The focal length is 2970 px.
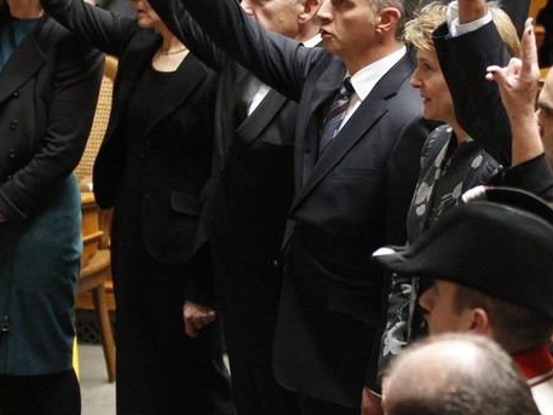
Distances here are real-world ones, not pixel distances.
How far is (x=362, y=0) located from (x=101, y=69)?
1.89 m

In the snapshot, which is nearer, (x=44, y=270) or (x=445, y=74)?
(x=445, y=74)

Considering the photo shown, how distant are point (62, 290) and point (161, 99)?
0.76 metres

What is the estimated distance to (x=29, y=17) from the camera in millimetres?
8054

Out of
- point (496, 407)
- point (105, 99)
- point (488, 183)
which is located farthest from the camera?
point (105, 99)

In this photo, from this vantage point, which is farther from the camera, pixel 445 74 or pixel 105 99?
pixel 105 99

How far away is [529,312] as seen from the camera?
3.98m

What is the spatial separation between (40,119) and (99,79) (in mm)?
322

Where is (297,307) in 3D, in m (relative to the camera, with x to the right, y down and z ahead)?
(0.05, 0.22, 6.58)

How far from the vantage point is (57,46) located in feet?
26.1

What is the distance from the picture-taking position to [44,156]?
25.8ft

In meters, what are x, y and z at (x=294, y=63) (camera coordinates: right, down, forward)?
(0.04, -0.34, 6.94)

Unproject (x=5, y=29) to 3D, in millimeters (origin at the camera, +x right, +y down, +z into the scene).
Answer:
(-742, -487, 8108)

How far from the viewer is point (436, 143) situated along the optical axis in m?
6.03

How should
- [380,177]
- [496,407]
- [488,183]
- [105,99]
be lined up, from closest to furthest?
[496,407], [488,183], [380,177], [105,99]

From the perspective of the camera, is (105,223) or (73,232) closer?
(73,232)

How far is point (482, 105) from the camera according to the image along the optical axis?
5314 mm

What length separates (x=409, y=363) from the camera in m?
3.43

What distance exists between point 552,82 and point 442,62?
20cm

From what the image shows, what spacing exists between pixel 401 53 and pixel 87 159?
464 cm

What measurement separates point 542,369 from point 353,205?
235cm

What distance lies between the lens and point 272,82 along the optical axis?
6.96m

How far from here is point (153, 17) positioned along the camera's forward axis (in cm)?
750
